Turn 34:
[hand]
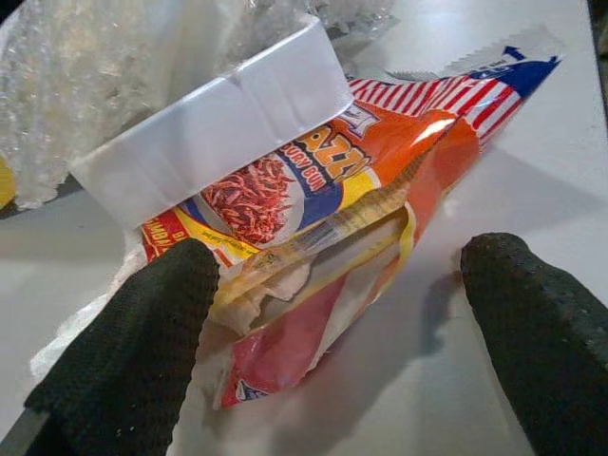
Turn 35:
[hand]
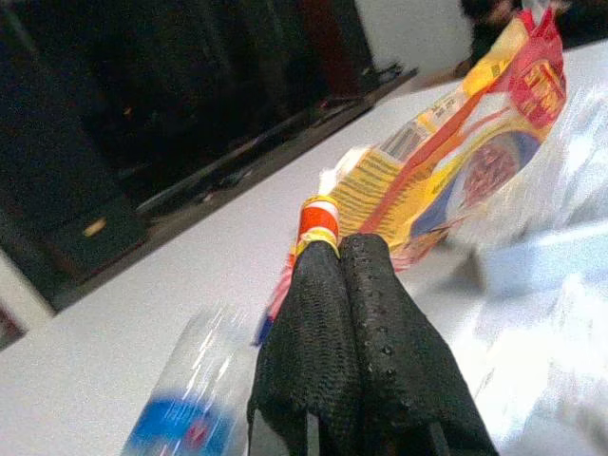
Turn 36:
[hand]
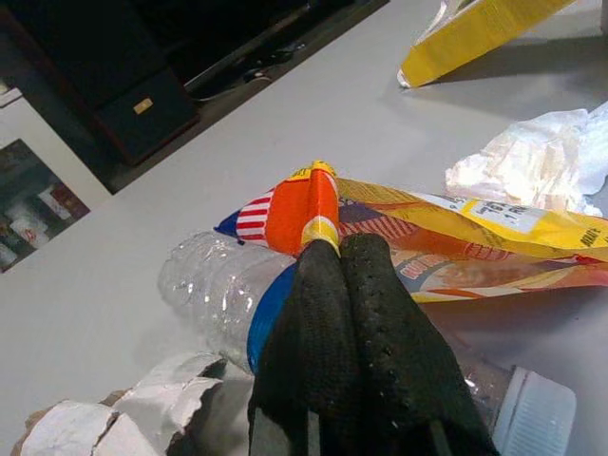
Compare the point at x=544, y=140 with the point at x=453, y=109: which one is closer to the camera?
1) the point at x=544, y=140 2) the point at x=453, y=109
1)
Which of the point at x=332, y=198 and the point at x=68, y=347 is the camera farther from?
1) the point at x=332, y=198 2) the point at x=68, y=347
2)
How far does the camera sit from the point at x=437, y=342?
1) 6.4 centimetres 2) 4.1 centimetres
1)
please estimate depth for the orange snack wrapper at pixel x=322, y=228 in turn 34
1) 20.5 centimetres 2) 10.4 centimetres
2)
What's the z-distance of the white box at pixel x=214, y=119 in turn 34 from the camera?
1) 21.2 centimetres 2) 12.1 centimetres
2)
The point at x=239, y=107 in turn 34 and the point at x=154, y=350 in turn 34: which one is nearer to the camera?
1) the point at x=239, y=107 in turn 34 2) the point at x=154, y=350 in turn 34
2)
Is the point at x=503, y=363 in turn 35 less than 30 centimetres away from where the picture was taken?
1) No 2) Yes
2)
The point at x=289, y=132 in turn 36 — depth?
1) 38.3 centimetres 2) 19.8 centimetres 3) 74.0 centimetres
1)
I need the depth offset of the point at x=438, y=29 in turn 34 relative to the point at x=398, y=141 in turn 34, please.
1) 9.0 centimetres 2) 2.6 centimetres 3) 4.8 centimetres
1)
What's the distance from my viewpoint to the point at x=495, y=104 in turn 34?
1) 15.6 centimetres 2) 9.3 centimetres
2)
